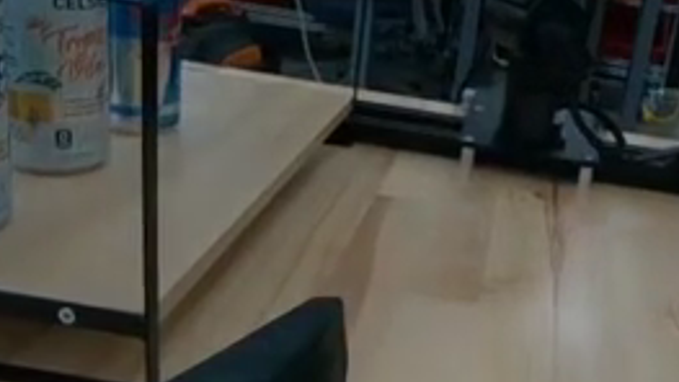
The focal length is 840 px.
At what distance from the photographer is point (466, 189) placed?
0.683 m

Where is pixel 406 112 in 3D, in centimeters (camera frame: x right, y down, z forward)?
(6.6, -7.4, 79.9)

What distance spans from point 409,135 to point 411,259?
0.750 ft

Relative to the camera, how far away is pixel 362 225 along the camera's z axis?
0.599 m

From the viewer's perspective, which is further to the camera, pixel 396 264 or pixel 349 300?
pixel 396 264

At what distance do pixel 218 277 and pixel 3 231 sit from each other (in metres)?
0.114

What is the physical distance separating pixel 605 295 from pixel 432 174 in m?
0.226

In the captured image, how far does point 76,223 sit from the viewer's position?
0.461 metres

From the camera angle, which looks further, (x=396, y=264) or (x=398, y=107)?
(x=398, y=107)

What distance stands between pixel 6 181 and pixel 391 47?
3.025 metres

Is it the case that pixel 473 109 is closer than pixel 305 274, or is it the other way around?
pixel 305 274

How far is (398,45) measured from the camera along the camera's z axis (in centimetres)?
338.8

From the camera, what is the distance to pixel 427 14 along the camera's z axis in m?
3.311

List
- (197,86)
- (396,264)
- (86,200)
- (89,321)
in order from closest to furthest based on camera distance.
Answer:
(89,321)
(86,200)
(396,264)
(197,86)

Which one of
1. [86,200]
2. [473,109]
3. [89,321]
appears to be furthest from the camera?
[473,109]

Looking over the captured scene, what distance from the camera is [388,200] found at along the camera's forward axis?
644 mm

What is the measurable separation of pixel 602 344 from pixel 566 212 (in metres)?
0.203

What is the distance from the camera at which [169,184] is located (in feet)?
1.713

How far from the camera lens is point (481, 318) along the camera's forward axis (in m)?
0.485

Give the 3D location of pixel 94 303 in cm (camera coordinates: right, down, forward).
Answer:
(-10.2, 4.8, 38.8)

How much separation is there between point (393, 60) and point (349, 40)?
0.631 feet

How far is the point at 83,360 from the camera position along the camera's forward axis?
42.6cm

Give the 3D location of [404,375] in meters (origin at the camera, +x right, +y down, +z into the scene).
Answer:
(0.034, 0.094, 0.426)
